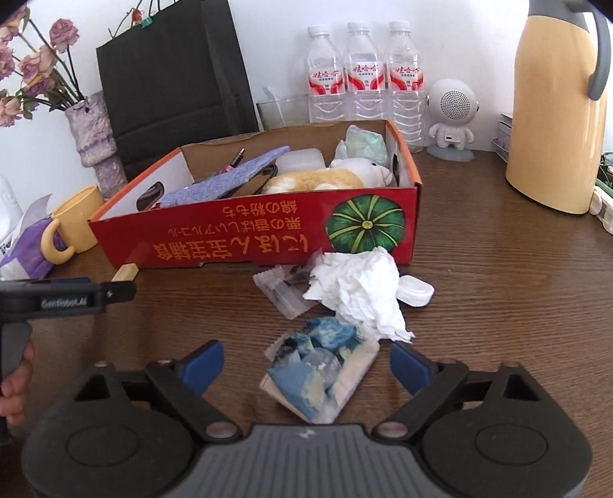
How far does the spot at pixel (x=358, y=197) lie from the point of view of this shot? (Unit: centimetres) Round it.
It's 20 cm away.
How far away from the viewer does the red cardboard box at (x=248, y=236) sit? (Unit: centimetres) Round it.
It's 24 cm away.
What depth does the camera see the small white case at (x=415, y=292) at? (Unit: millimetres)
Its depth is about 190 mm.
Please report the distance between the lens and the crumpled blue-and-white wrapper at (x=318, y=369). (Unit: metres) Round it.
Approximately 0.14 m.
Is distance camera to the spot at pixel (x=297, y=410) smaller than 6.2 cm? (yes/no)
no
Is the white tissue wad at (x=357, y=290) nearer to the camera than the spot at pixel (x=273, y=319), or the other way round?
That's the white tissue wad at (x=357, y=290).
